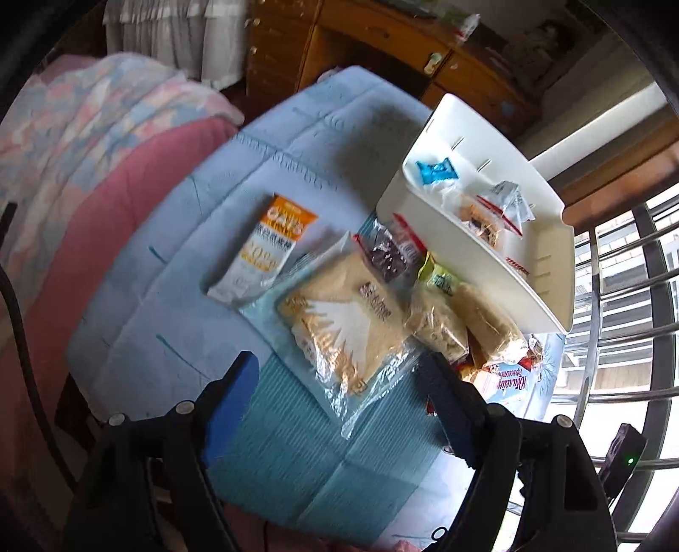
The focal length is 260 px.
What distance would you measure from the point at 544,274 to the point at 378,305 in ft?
1.086

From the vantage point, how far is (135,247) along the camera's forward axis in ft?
0.720

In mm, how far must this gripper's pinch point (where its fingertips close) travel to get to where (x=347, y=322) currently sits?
104

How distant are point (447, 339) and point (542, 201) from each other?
349 mm

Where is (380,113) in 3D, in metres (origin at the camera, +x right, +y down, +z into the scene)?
(0.071, -0.285, 0.355)

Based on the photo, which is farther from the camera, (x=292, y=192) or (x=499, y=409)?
(x=292, y=192)

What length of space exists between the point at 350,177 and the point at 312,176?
0.047 m

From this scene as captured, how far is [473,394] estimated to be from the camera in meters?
0.078

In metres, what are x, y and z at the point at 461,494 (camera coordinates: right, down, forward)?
(0.173, 0.288, 0.249)

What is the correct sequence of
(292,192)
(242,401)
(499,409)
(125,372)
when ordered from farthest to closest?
(292,192), (125,372), (242,401), (499,409)

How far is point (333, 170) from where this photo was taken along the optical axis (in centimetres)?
30.2

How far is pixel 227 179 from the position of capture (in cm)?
26.4

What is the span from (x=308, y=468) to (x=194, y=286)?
0.216 m

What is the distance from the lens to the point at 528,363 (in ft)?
0.902

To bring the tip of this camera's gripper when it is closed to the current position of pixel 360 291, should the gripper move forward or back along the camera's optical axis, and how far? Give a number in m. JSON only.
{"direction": "forward", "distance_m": 0.115}

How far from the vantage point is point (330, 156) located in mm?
306

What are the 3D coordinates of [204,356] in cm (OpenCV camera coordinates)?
(-12.6, 6.5, 21.9)

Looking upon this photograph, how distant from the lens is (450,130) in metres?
0.345

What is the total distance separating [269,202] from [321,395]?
209mm

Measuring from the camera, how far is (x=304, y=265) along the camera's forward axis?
0.856 ft

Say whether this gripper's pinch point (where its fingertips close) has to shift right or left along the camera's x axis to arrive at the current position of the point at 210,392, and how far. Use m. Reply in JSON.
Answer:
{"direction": "left", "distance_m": 0.044}

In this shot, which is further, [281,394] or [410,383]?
[410,383]

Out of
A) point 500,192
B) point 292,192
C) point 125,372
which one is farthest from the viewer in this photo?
point 500,192

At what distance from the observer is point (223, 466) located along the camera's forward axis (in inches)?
7.74

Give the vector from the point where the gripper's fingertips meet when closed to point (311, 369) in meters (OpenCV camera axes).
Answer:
(-0.025, 0.043, 0.112)

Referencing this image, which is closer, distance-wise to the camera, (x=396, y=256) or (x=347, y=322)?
(x=347, y=322)

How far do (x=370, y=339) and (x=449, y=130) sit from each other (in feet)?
1.177
